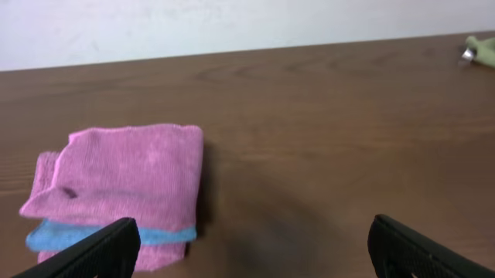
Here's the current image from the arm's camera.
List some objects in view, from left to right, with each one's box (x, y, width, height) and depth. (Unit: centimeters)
1. pink towel: [20, 124, 183, 108]; 25.2 cm
2. blue towel: [26, 219, 170, 33]; 23.4 cm
3. pink towel: [38, 243, 148, 28]; 26.2 cm

